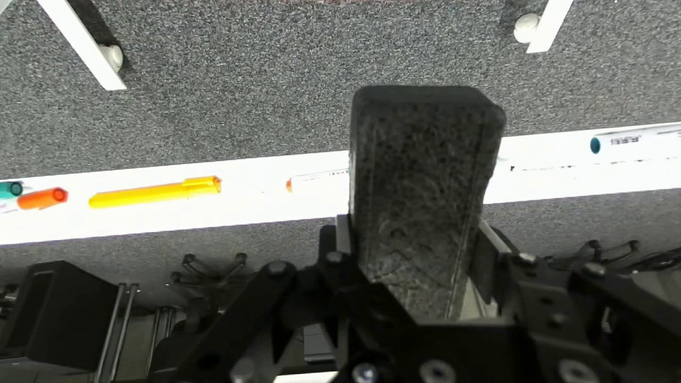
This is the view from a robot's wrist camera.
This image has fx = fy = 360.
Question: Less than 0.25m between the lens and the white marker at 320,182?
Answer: no

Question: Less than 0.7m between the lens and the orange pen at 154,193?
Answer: yes

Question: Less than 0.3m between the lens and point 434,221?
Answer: yes

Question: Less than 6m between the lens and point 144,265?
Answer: yes

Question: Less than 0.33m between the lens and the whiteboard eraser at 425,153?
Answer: yes

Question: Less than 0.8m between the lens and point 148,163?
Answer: no

